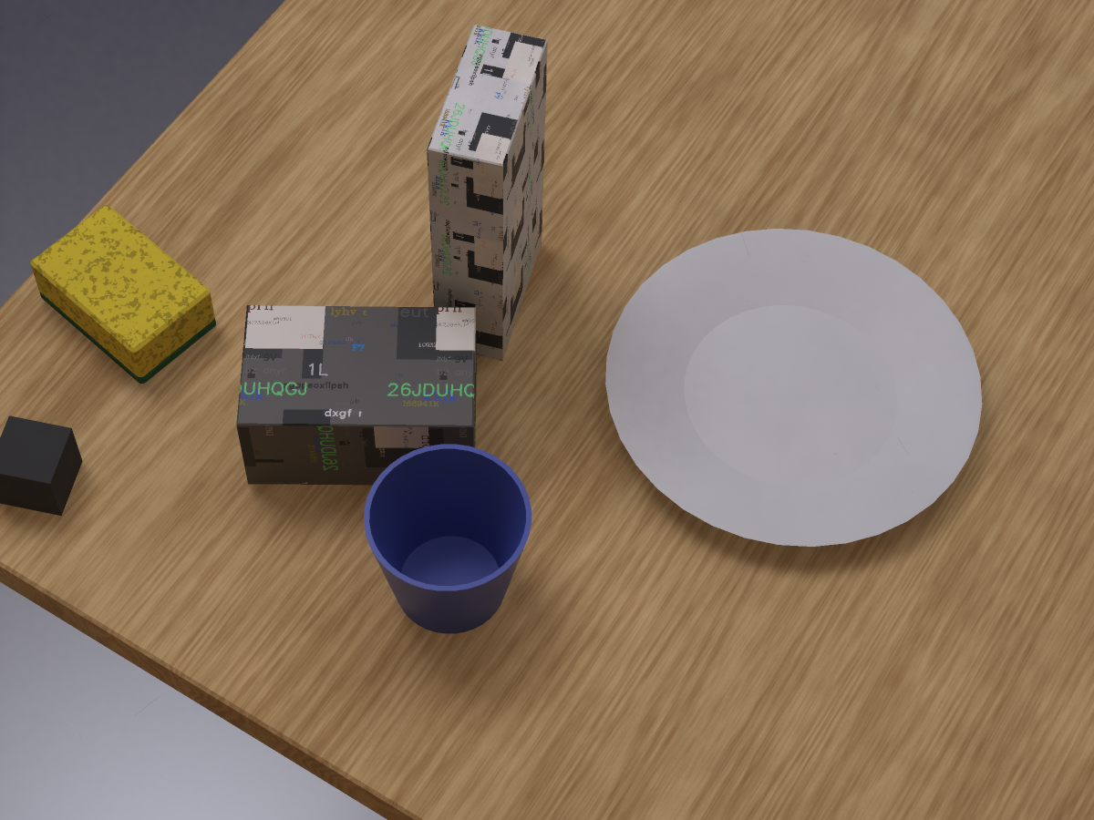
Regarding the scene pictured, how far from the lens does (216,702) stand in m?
1.173

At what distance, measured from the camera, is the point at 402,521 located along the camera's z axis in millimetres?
1185

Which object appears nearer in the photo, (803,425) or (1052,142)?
(803,425)

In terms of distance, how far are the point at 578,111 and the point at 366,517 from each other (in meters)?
0.371

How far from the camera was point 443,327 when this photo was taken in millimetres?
1215

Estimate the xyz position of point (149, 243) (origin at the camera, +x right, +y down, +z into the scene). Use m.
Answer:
(-0.236, -0.099, 1.278)

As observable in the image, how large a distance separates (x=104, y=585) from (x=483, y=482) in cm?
22.2

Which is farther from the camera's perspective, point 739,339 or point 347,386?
point 739,339

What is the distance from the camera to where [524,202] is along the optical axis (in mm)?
1223

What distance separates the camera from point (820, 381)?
127.5 cm

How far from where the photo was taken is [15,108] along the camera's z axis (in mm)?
2457

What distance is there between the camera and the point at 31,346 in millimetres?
1282

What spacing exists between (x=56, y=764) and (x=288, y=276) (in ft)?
2.931

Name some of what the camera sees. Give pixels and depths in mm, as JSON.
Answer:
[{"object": "sponge", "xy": [124, 293], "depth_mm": 1259}, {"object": "cube", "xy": [37, 465], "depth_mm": 1196}]

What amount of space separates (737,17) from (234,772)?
95.7 cm

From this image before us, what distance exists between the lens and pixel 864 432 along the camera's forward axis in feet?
4.124

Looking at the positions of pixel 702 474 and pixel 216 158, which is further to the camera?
pixel 216 158

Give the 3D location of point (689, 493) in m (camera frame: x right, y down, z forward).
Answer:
(0.081, 0.047, 1.220)
